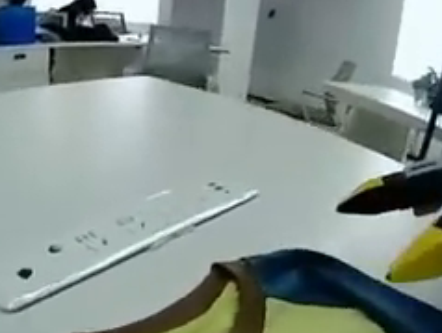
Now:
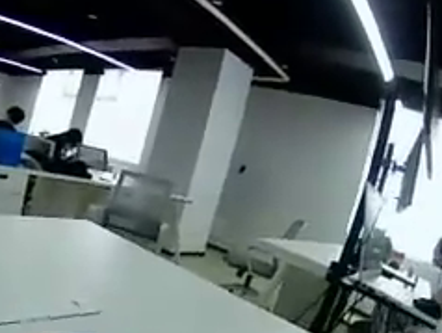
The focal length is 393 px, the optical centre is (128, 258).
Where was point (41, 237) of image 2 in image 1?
[105, 102]
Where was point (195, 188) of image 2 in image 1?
[228, 38]
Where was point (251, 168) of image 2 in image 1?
[281, 12]
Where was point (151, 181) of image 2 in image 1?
[184, 33]
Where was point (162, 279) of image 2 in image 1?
[284, 136]
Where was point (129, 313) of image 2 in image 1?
[289, 191]
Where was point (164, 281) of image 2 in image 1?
[288, 138]
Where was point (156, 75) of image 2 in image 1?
out of view
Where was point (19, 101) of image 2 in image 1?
out of view
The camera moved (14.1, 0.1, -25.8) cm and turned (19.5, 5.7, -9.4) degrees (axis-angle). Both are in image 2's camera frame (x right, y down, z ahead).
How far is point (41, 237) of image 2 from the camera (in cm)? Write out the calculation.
In image 1: (105, 102)
Lens distortion: too large to triangulate
Estimated depth ≈ 102.6 cm
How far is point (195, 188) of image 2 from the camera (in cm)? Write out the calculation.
In image 1: (228, 38)
Lens distortion: too large to triangulate
Estimated depth ≈ 448.6 cm
